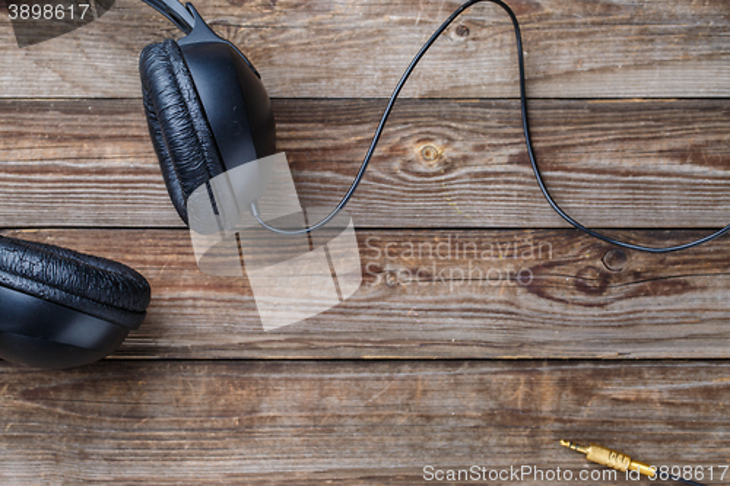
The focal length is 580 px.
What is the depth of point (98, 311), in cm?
25.0
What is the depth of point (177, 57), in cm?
24.9
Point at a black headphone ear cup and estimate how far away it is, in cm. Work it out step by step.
Position in the image: (177, 123)
Edge pixels: (158, 44), (186, 222)
Size in the image = √((186 - 158)² + (222 - 44)²) = 180 px
Real size ≈ 7.7 cm
Depth = focal length × real size / size in the image = 580 × 7.7 / 180 = 24.8 cm
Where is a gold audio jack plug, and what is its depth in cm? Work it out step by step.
Position in the image: (609, 459)
Edge pixels: (561, 441), (653, 472)
Size in the image = √((653 - 561)² + (472 - 441)²) = 97 px
Real size ≈ 5.1 cm
Depth = focal length × real size / size in the image = 580 × 5.1 / 97 = 30.5 cm
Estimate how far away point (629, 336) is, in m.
0.313
